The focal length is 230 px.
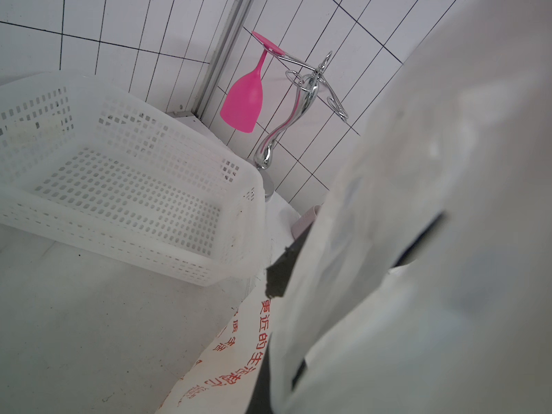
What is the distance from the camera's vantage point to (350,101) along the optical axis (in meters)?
0.593

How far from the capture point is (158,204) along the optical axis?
416 mm

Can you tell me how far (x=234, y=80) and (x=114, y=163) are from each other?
40.3 centimetres

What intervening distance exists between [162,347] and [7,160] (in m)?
0.277

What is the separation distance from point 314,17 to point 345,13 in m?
0.073

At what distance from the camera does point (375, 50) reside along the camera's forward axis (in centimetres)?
53.8

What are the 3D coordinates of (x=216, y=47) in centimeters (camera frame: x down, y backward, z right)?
(-40.3, -62.9, -16.1)

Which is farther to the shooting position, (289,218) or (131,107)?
(289,218)

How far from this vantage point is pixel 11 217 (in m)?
0.254

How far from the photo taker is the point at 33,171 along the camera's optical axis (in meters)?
0.312

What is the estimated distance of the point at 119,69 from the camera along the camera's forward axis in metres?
0.453

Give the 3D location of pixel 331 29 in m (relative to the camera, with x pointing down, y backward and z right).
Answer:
(-0.395, -0.554, 0.131)

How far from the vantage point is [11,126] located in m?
0.269

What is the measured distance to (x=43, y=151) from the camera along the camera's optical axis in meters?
0.323

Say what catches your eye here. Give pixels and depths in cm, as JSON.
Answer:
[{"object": "white perforated basket", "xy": [112, 179], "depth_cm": 39.0}]

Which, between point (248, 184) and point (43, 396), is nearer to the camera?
point (43, 396)

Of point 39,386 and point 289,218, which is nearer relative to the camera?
point 39,386

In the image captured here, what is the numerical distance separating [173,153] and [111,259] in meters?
0.213
